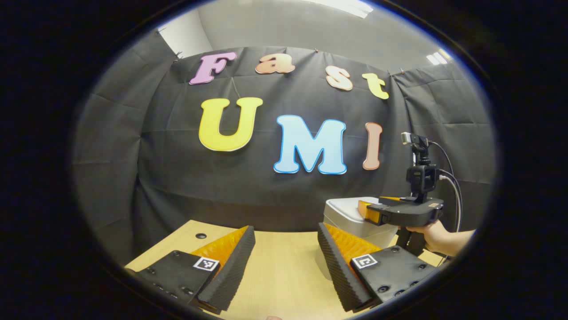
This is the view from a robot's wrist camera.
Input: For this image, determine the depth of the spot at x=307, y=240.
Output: roughly 23.8in
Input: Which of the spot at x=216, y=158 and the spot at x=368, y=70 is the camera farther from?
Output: the spot at x=368, y=70
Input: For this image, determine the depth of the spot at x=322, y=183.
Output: roughly 29.2in
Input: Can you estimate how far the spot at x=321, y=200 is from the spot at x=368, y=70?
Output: roughly 50.7in
